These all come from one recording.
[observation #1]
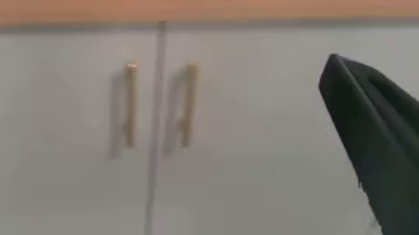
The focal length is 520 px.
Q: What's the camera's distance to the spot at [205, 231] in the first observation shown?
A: 892 millimeters.
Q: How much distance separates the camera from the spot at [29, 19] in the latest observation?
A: 546 millimeters.
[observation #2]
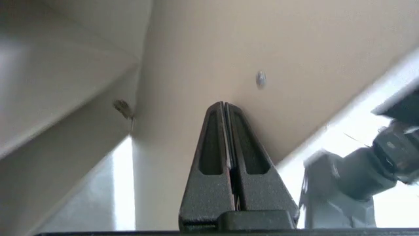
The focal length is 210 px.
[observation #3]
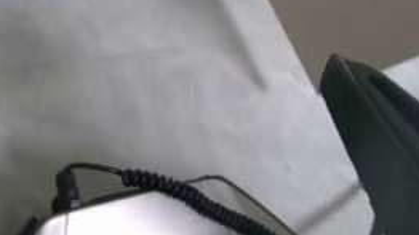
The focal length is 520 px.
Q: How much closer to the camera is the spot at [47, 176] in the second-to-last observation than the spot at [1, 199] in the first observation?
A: 240 millimeters.
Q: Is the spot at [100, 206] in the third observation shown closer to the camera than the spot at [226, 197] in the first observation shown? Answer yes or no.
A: Yes.
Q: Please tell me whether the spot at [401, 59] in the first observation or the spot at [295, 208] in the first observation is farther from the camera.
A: The spot at [295, 208] in the first observation.
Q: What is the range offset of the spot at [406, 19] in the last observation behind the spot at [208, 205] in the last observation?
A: 132 millimeters.
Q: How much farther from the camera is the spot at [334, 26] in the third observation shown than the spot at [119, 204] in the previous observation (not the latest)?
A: 197 millimeters.
